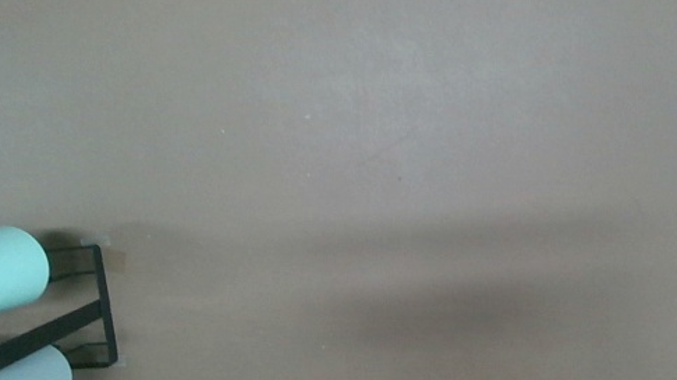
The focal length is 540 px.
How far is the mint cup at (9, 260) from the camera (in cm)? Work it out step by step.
Real span: about 7.1 cm
Edge pixels: (9, 227), (9, 308)
Apparent span = 308 - 227 = 81 px
Depth = focal length * real span / apparent span = 540 * 7.1 / 81 = 47.3 cm
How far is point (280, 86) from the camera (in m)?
0.538
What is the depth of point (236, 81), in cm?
53.8
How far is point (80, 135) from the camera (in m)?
0.548
